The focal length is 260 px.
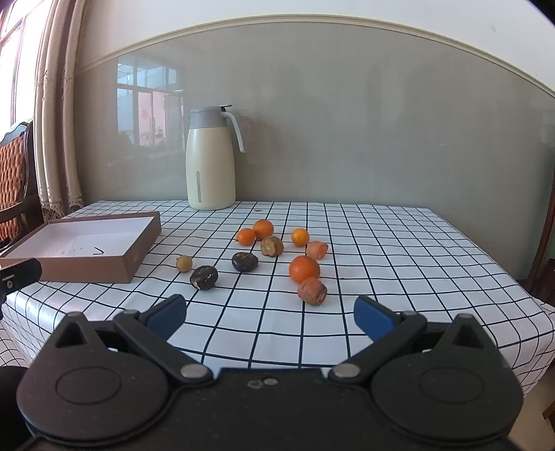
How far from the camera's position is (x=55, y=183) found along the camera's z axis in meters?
0.706

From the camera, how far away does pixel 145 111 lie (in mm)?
709

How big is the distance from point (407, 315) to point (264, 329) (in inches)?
8.06

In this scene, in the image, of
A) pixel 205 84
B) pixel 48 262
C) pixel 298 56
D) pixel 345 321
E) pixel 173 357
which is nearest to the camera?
pixel 173 357

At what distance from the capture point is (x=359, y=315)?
0.125 metres

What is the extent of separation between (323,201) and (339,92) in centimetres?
32.3

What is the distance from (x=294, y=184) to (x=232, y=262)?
414mm

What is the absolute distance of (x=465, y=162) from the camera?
62.4 centimetres

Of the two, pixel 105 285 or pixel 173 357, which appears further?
pixel 105 285

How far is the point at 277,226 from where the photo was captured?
565 millimetres

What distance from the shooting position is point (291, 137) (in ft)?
2.259

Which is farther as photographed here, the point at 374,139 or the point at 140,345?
the point at 374,139

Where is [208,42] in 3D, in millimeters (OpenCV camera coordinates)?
(-188, -586, 606)

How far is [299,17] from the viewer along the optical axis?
0.547m

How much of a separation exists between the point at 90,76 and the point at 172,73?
0.401m

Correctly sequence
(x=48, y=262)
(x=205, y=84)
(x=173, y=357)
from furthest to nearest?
(x=205, y=84) → (x=48, y=262) → (x=173, y=357)

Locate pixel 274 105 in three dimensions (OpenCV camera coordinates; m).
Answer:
(0.010, -0.368, 0.662)

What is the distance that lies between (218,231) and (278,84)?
1.464ft

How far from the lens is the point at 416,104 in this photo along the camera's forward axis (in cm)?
59.4

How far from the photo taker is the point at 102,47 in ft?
2.066

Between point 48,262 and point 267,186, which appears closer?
point 48,262

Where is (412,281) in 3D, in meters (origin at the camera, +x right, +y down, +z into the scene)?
(0.213, 0.067, 0.345)
